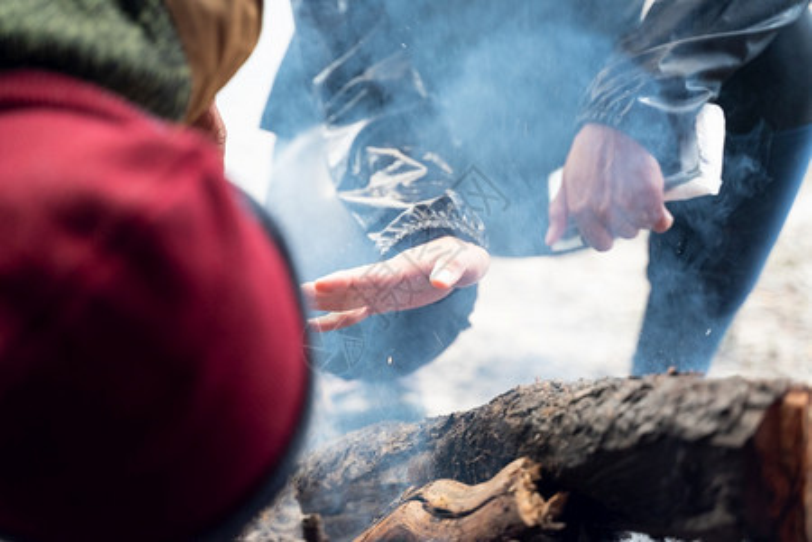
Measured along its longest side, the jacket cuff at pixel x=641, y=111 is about 4.1 in.
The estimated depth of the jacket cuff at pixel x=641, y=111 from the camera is 31.5 in.
